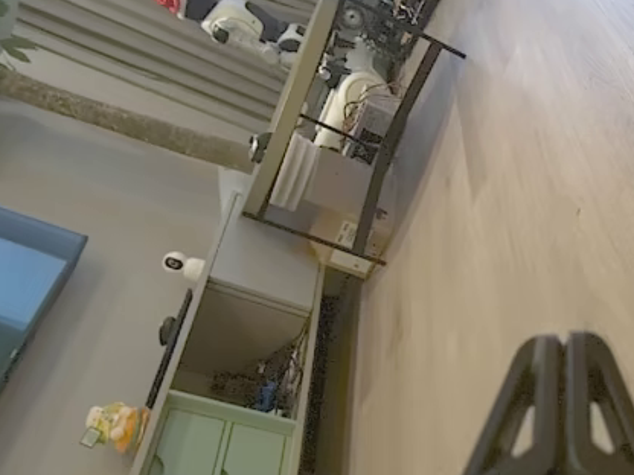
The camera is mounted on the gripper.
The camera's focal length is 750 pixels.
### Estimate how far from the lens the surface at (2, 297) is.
Looks like 2.679 m.

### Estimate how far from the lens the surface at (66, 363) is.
Looks like 2.566 m.

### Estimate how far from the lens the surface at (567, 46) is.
Looks like 1.490 m.

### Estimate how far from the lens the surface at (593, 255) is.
Looks like 1.086 m.

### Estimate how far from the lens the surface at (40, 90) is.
Looks like 3.489 m.

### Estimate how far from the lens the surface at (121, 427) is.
Looks like 2.248 m.

